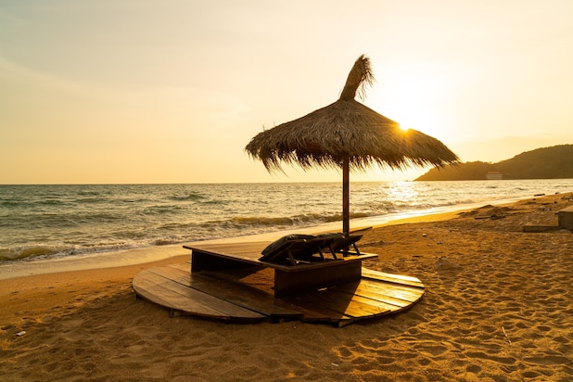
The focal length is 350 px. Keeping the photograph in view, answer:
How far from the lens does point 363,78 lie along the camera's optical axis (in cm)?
573

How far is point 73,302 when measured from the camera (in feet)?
16.4

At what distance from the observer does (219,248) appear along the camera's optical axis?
5229 millimetres

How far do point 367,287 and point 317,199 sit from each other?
3331 centimetres

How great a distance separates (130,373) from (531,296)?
16.4ft

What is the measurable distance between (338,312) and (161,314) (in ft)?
6.84

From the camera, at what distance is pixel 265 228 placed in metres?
16.2

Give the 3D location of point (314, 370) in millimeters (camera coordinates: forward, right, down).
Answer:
(2863, 233, 1478)

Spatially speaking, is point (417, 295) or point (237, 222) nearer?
point (417, 295)

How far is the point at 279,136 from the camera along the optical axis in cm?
530

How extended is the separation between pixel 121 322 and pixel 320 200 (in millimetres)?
32910

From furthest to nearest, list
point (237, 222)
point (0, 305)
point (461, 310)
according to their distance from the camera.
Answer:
point (237, 222) > point (0, 305) > point (461, 310)

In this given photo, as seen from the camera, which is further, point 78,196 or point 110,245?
point 78,196

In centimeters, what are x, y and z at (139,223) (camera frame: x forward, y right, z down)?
(1794, -761, 170)

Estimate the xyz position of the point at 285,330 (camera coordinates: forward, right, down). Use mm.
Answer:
(3586, -15, 1441)

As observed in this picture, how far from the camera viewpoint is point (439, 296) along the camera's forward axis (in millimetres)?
4875

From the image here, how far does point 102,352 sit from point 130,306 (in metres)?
1.35

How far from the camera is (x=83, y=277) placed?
7.08 meters

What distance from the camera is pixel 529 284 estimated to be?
527 cm

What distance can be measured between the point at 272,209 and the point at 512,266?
69.5ft

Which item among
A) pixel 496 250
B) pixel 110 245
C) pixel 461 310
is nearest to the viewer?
pixel 461 310

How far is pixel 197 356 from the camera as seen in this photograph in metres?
3.10

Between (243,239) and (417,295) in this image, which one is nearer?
(417,295)
